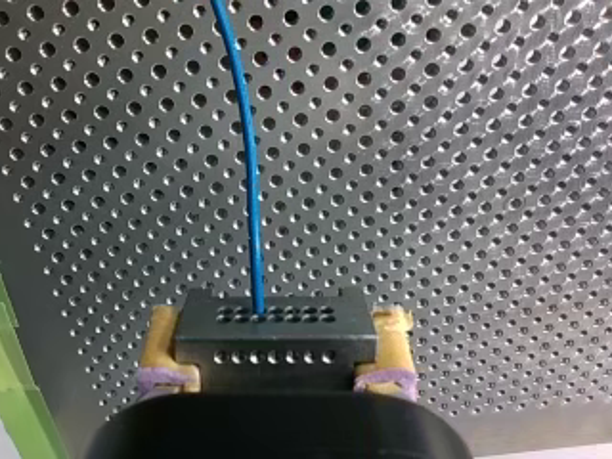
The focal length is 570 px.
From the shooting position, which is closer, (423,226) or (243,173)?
(243,173)

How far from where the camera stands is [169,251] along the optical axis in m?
0.40

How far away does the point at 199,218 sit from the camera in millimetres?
392

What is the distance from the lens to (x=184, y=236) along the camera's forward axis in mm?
398

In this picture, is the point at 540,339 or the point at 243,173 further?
the point at 540,339

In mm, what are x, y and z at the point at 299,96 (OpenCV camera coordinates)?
(-4, -81, 353)

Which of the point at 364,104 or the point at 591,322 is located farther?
the point at 591,322

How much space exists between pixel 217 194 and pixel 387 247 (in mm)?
128

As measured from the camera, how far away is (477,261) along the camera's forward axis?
0.43 metres

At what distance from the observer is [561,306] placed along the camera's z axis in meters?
0.46

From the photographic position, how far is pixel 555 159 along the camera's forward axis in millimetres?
391

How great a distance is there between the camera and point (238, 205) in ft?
1.28

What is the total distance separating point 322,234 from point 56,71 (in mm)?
199

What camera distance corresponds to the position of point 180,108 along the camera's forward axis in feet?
1.15

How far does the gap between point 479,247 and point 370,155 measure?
0.370ft

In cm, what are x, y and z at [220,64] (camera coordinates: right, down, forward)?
(-5.0, -9.7, 34.0)

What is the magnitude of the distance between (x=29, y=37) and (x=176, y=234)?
0.15 meters
